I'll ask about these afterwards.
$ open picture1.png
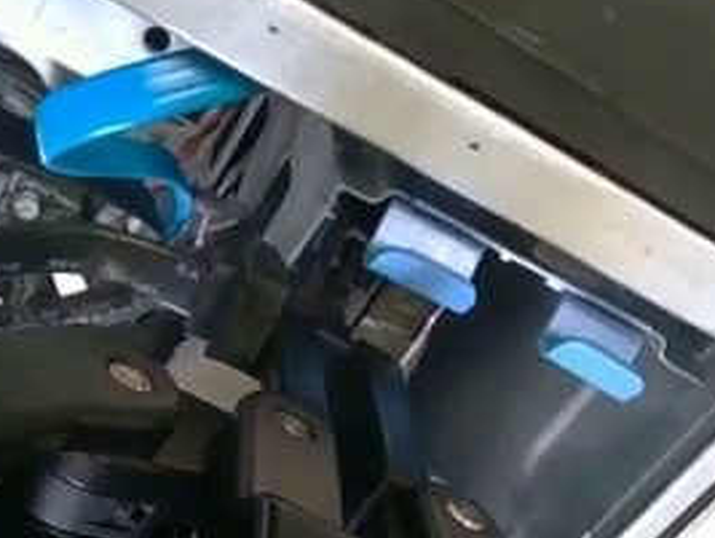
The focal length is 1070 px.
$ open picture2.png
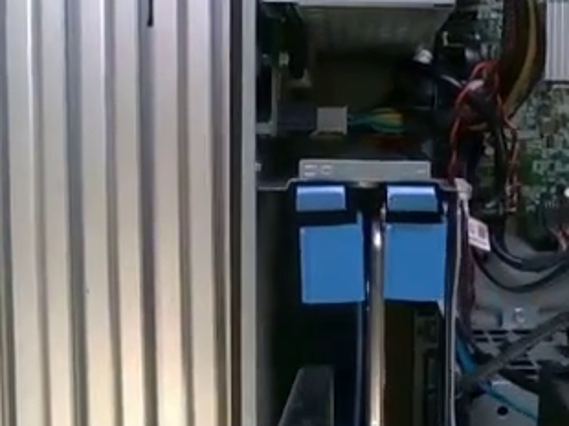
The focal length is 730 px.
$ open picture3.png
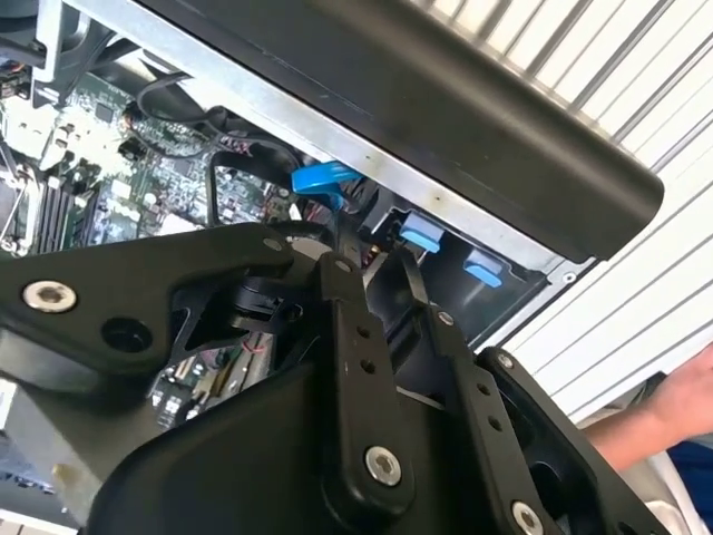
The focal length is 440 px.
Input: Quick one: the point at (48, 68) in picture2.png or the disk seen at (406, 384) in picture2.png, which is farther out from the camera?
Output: the point at (48, 68) in picture2.png
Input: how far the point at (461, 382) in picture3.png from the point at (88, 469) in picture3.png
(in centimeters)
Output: around 7.1 cm
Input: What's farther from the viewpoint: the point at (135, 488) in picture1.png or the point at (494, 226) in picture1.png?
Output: the point at (494, 226) in picture1.png
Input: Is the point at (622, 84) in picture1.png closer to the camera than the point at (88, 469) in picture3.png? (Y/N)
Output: N
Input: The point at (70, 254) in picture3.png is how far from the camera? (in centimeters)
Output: around 7.8 cm
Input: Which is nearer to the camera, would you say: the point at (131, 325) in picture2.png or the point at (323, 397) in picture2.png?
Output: the point at (323, 397) in picture2.png
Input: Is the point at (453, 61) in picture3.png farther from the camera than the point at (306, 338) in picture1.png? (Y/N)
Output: N
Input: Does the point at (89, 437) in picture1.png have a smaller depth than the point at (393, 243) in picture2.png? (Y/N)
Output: Y
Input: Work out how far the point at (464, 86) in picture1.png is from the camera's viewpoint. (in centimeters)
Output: around 13.1 cm
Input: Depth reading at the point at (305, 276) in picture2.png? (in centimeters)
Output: around 24.6 cm
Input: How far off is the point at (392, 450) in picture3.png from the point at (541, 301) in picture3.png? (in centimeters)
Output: around 12.7 cm
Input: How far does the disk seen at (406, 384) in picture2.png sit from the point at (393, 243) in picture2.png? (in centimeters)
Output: around 5.1 cm
